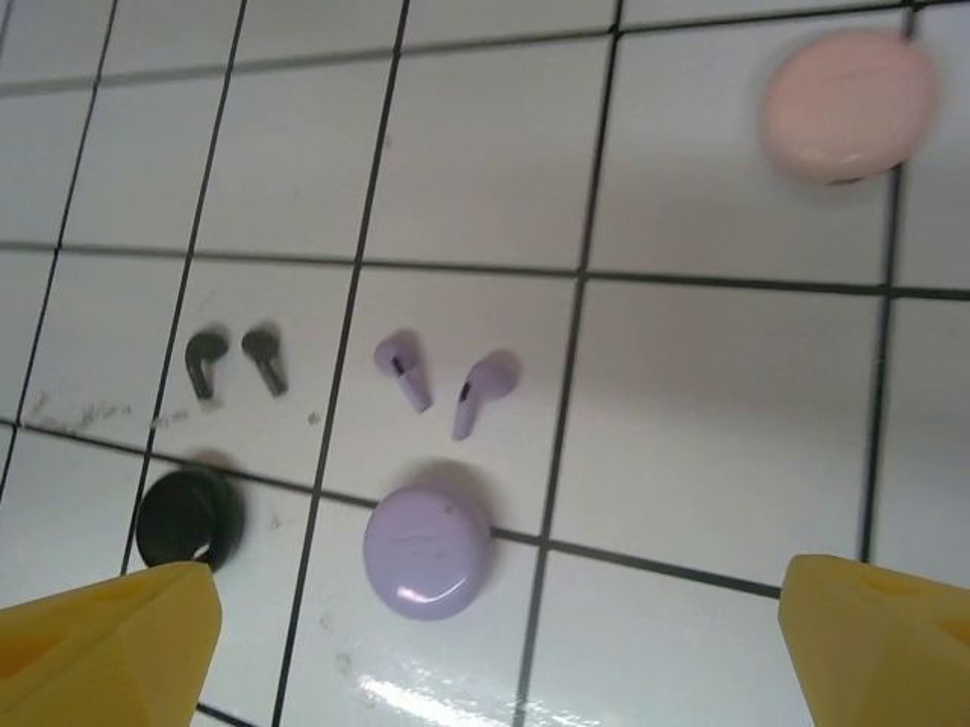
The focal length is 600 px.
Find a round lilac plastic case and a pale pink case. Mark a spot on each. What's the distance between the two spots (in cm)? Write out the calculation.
Round lilac plastic case: at (429, 533), depth ≈ 21.2 cm
Pale pink case: at (851, 105), depth ≈ 18.4 cm
Difference in the image plane ≈ 19.3 cm
Depth difference = 21.2 - 18.4 = 2.8 cm
Distance = sqrt(difference in the image plane^2 + depth difference^2) = sqrt(19.3^2 + 2.8^2) = 19.5 cm
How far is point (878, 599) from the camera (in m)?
0.07
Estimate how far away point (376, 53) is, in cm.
27.7
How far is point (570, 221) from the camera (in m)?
0.23
